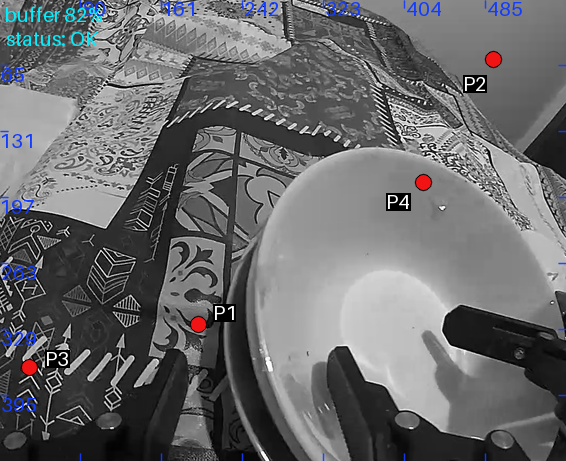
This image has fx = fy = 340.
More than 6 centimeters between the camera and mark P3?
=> Yes
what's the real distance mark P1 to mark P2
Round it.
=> 213 centimeters
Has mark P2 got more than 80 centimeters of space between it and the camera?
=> Yes
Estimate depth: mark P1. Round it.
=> 13 centimeters
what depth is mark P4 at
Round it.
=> 14 centimeters
